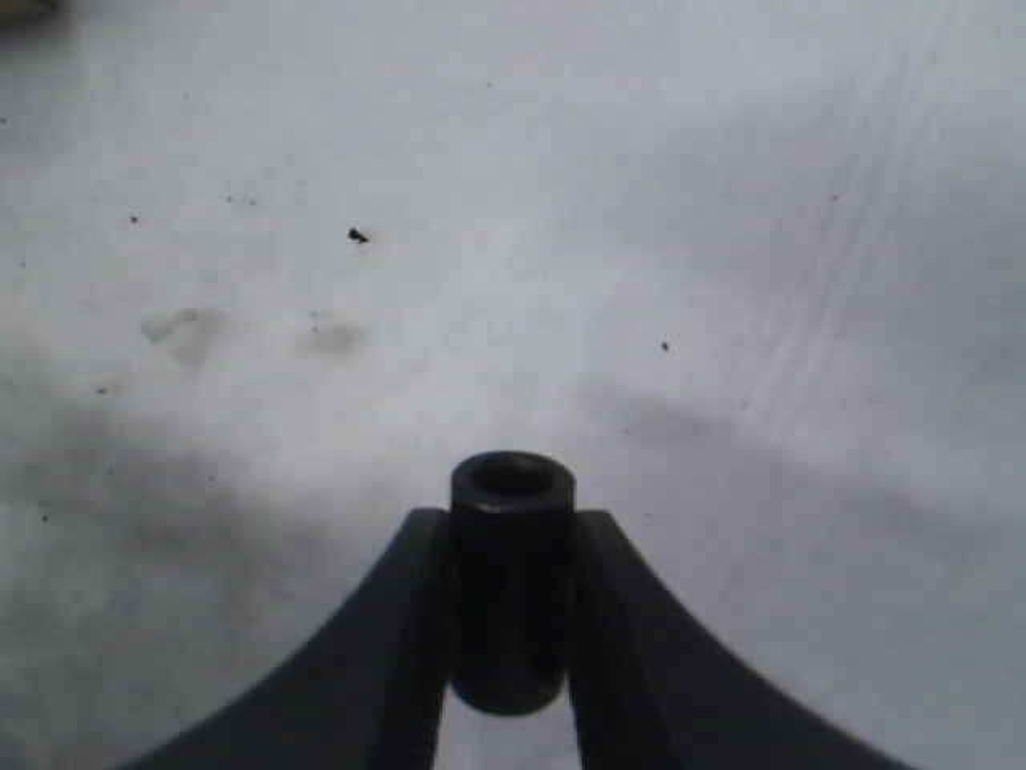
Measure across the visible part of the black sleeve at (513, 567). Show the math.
Physical size ≈ 3.6 cm
Edges: (513, 451), (513, 714)
Apparent size = 714 − 451 = 263 px
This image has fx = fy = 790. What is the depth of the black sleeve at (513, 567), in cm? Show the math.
Depth = focal length × physical size / apparent size = 790 × 3.6 / 263 = 10.8 cm
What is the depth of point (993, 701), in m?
0.165
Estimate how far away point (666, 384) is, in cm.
16.6
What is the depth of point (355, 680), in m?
0.073
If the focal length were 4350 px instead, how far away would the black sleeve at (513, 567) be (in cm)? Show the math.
Depth = focal length × physical size / apparent size = 4350 × 3.6 / 263 = 59.5 cm
